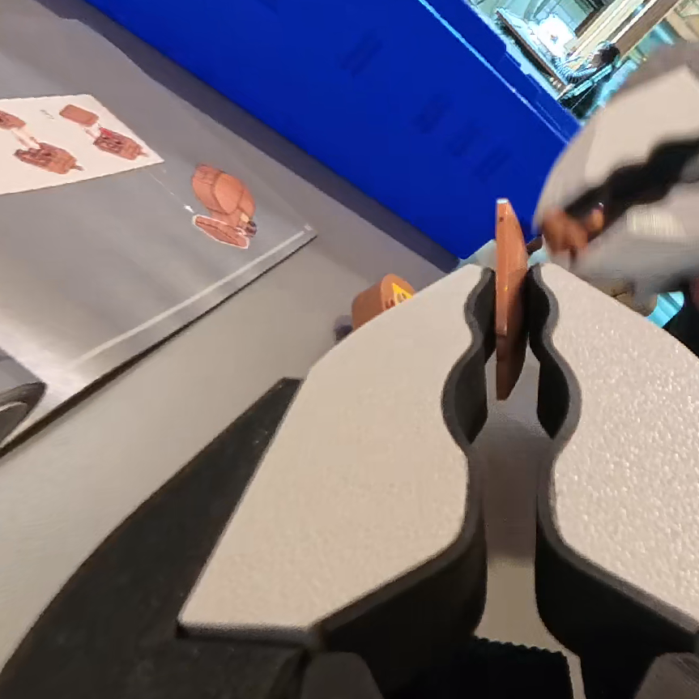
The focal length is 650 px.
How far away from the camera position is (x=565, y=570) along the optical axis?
0.066 m

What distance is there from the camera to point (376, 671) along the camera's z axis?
0.071 m

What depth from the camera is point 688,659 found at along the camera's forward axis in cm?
5.5

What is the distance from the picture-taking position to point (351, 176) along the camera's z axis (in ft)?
1.238

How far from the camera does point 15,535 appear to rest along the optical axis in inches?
5.98

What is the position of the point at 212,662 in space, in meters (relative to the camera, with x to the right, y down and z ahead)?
(-0.011, 0.029, 0.066)

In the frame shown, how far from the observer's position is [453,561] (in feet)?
0.227

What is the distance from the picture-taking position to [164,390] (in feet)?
0.654

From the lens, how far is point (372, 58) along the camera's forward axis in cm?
32.5

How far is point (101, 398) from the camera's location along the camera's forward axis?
18.6 centimetres
